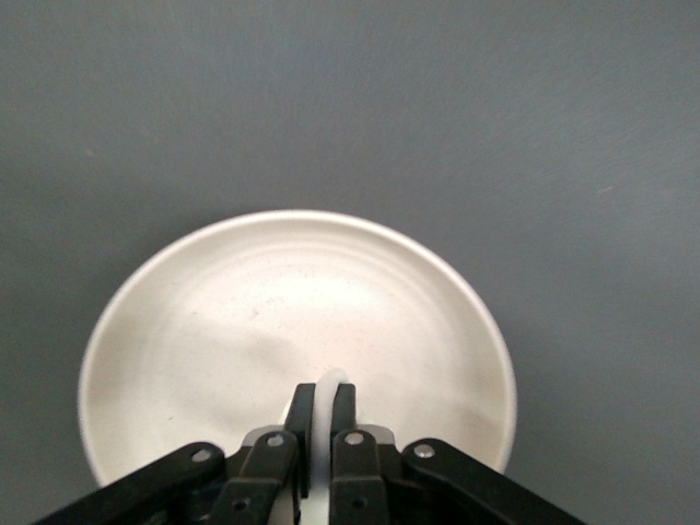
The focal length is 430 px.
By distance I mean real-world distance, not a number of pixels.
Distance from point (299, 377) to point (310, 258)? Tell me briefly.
It comes to 0.065m.

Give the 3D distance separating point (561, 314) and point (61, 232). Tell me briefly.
0.261m or so.

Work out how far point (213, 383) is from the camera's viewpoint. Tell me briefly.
Roughly 0.221m from the viewpoint.

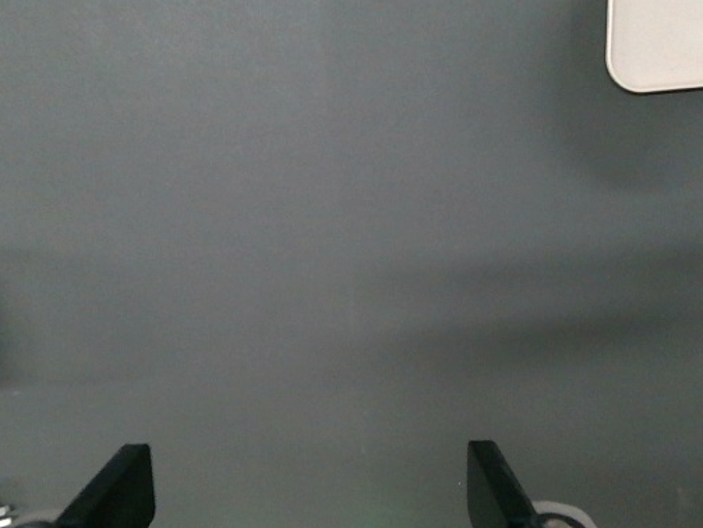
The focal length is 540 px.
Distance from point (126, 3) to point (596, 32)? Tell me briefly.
It comes to 0.429m.

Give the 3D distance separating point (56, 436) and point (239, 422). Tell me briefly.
0.212m or so.

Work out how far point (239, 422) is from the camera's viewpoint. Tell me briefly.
Roughly 0.599m from the viewpoint.

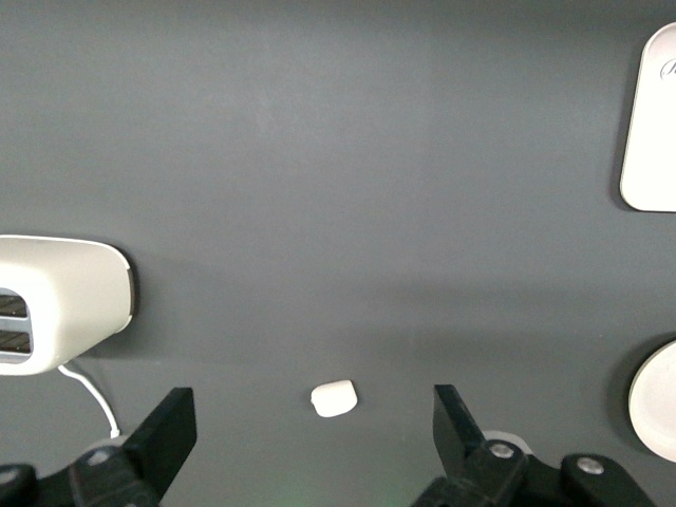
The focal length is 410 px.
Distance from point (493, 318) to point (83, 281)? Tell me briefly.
It comes to 0.532m.

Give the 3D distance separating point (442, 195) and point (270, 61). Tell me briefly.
0.283m or so.

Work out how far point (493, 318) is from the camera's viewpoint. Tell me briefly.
Roughly 0.576m from the viewpoint.

